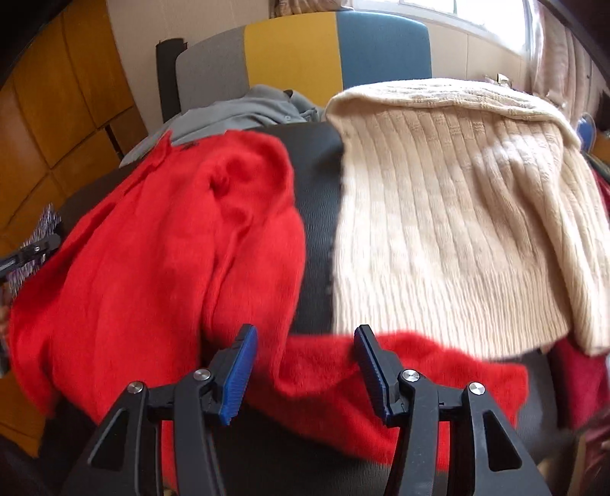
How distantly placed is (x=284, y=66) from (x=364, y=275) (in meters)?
0.925

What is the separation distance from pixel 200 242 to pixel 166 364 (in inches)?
4.21

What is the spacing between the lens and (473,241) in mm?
165

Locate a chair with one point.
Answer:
[301, 49]

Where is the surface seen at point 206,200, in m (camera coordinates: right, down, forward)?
(-0.101, -0.069, 0.223)

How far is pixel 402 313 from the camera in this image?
0.146m

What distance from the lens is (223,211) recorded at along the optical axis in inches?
9.00

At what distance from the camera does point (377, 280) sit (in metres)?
0.165

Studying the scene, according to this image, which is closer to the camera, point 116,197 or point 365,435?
point 365,435

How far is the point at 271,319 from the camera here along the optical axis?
143mm

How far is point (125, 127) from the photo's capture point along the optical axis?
0.915m

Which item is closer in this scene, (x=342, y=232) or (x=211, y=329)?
(x=211, y=329)

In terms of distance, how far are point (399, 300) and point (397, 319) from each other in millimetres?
15

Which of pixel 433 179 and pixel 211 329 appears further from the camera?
pixel 433 179

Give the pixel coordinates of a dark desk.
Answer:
[318,213]

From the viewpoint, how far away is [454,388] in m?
0.070

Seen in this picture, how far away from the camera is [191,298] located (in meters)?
0.159

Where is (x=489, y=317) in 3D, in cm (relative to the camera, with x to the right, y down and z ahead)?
(13.7, 3.7, 13.0)

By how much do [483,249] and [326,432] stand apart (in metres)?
0.186
